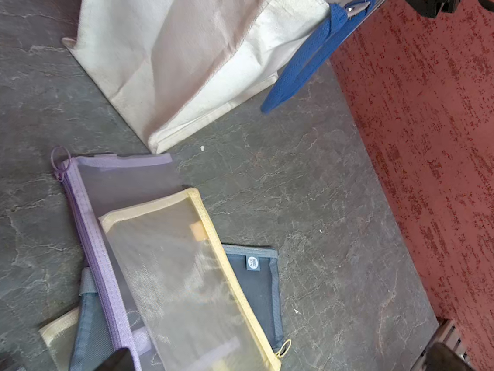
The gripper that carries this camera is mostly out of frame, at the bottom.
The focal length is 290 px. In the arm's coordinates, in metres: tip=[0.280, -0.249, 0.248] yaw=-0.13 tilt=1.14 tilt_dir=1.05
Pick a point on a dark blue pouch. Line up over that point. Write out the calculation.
Dark blue pouch: pixel (259, 292)
Going straight down, the gripper lands at: (104, 370)
Gap right in the picture: about 0.159 m
Gap up in the picture: about 0.084 m
Picture right, in the arm's axes = (cos(yaw), sin(yaw)) = (cos(-0.13), sin(-0.13)) = (0.992, -0.130)
Picture up, in the arm's axes = (-sin(yaw), cos(yaw)) = (0.130, 0.992)
Move = gap right * picture right + gap up * picture up = 0.159 * (0.992, -0.130) + 0.084 * (0.130, 0.992) = (0.169, 0.063) m
New position = tip + move = (0.280, -0.249) + (0.169, 0.063) = (0.449, -0.186) m
Distance to move = sqrt(0.169^2 + 0.063^2) = 0.180 m
Lined up already (within 0.02 m)? 0.180 >= 0.02, so no
